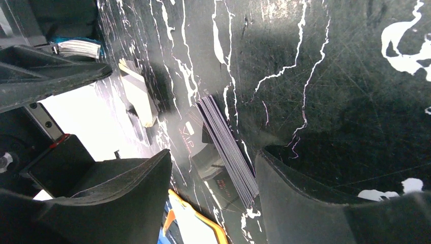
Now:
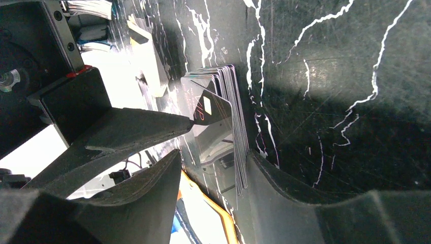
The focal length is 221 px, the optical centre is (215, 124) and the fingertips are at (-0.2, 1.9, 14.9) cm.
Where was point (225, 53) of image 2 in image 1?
[207, 93]
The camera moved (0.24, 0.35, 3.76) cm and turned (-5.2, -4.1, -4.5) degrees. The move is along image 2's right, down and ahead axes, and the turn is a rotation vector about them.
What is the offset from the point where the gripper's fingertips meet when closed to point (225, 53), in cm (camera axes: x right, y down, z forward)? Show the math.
Same point in image 1: (207, 93)
Lens distortion: small
Corrected for the turn = (207, 93) rotated by (5.2, 4.1, 4.5) degrees = (226, 72)
Parallax in y = 72 − 53 = 19 px
Pixels from centre = 72 − 124 = -52 px
Depth = (focal length × move down − pixels from centre × move ahead) / parallax = (221 × 0.35 − (-52) × 3.76) / 19 = (77.35 − (-195.52)) / 19 = 272.87 / 19 = 14.4 cm
Right of the camera = (x − centre x) × depth / focal length = (225 − 215) × 14.4 / 221 = 0.7 cm
Down from the camera = (y − centre y) × depth / focal length = (53 − 124) × 14.4 / 221 = -4.6 cm
Offset = (right, down, depth) − fingertips = (0.7, -4.6, 14.4) − (-0.2, 1.9, 14.9) = (0.9, -6.5, -0.5) cm
Between the fingers? no
